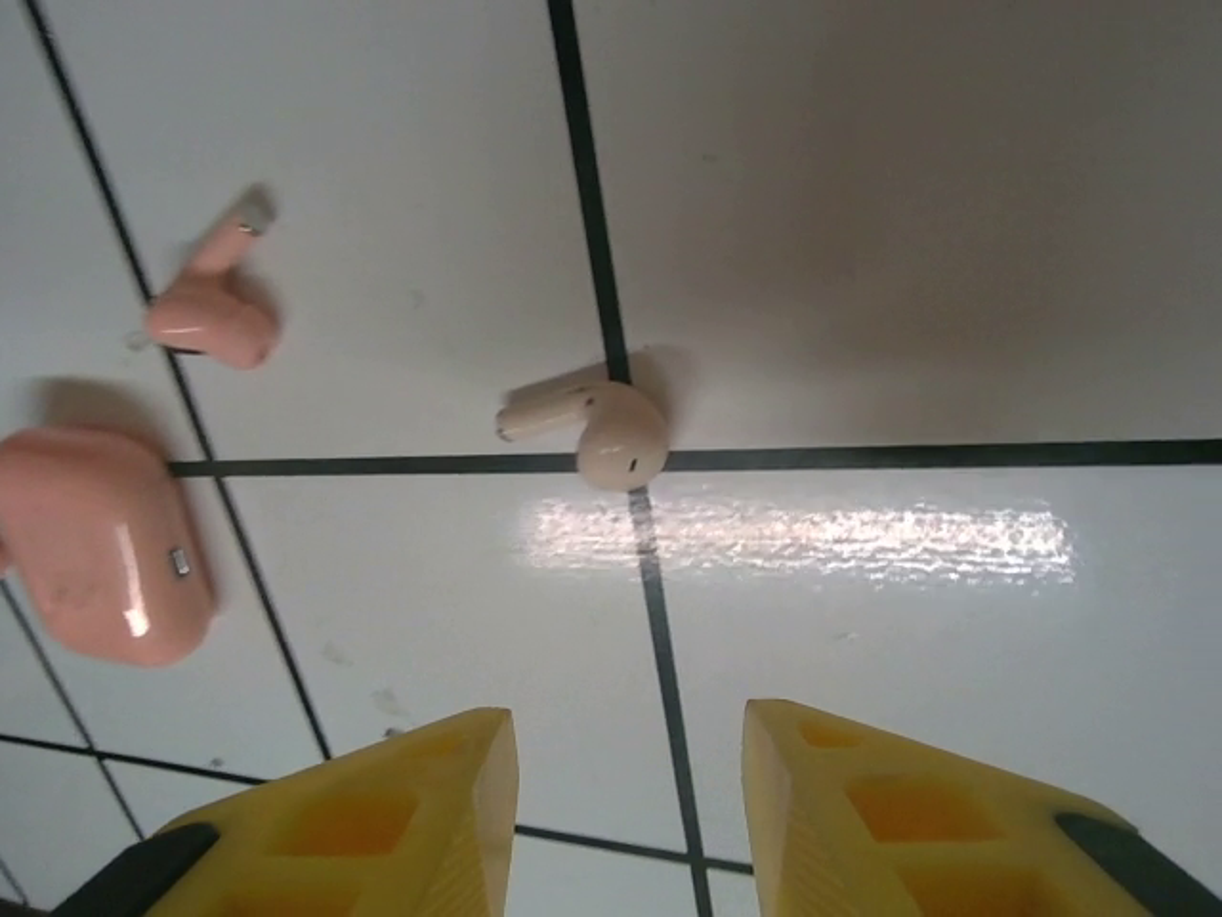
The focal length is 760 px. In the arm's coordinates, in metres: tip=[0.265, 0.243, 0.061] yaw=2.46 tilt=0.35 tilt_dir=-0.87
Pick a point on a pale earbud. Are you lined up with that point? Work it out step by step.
Pale earbud: at (592, 425)
Where the gripper would land: (717, 554)
Gap right in the image ≈ -0.019 m
Gap up in the image ≈ 0.027 m
Image right, in the arm's axes = (cos(yaw), sin(yaw)) = (cos(2.46), sin(2.46)) = (-0.777, 0.630)
Image up, in the arm's axes = (-sin(yaw), cos(yaw)) = (-0.630, -0.777)
Move = gap right * image right + gap up * image up = -0.019 * (-0.777, 0.630) + 0.027 * (-0.630, -0.777) = (-0.002, -0.033) m
Goal = tip + move = (0.265, 0.243) + (-0.002, -0.033) = (0.263, 0.210) m
Distance to move = sqrt((-0.002)^2 + (-0.033)^2) = 0.033 m
Lined up (within 0.02 m)? 0.033 >= 0.02, so no
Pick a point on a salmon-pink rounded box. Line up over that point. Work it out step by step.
Salmon-pink rounded box: at (96, 547)
Where the gripper would land: (717, 554)
Gap right in the image ≈ -0.133 m
Gap up in the image ≈ -0.009 m
Image right, in the arm's axes = (cos(yaw), sin(yaw)) = (cos(2.46), sin(2.46)) = (-0.777, 0.630)
Image up, in the arm's axes = (-sin(yaw), cos(yaw)) = (-0.630, -0.777)
Move = gap right * image right + gap up * image up = -0.133 * (-0.777, 0.630) + (-0.009) * (-0.630, -0.777) = (0.109, -0.077) m
Goal = tip + move = (0.265, 0.243) + (0.109, -0.077) = (0.374, 0.166) m
Distance to move = sqrt(0.109^2 + (-0.077)^2) = 0.133 m
Lined up to begin with (within 0.02 m)? 0.133 >= 0.02, so no
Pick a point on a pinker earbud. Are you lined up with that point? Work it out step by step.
Pinker earbud: at (210, 316)
Where the gripper would land: (717, 554)
Gap right in the image ≈ -0.092 m
Gap up in the image ≈ 0.042 m
Image right, in the arm's axes = (cos(yaw), sin(yaw)) = (cos(2.46), sin(2.46)) = (-0.777, 0.630)
Image up, in the arm's axes = (-sin(yaw), cos(yaw)) = (-0.630, -0.777)
Move = gap right * image right + gap up * image up = -0.092 * (-0.777, 0.630) + 0.042 * (-0.630, -0.777) = (0.045, -0.091) m
Goal = tip + move = (0.265, 0.243) + (0.045, -0.091) = (0.310, 0.152) m
Distance to move = sqrt(0.045^2 + (-0.091)^2) = 0.102 m
Lined up (within 0.02 m)? 0.102 >= 0.02, so no
